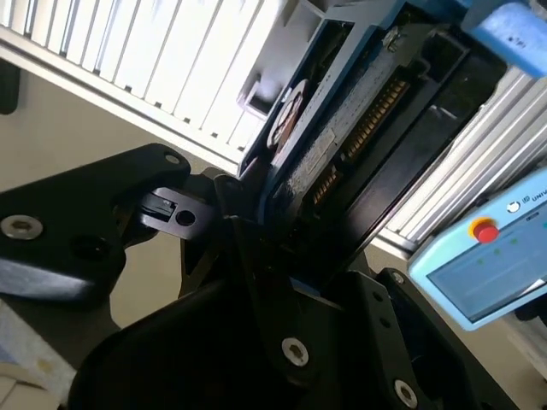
Q: What's the camera depth reading for the point at <88, 24>?
A: 38.6 cm
Q: Estimate depth: the point at <338, 15>.
A: 14.2 cm
Q: Is the distance from the camera to the point at <140, 16> greater than the distance to the point at <506, 147>? Write 1 for yes and 0 for no.
A: 0
Q: What's the length of the vector from the point at <272, 44> to the point at <506, 147>?
A: 34.8 cm
Q: Is the point at <272, 44> less than 80 cm from the camera? Write 1 for yes and 0 for no.
A: 1
Q: Let me know the depth of the point at <435, 121>.
A: 8.0 cm
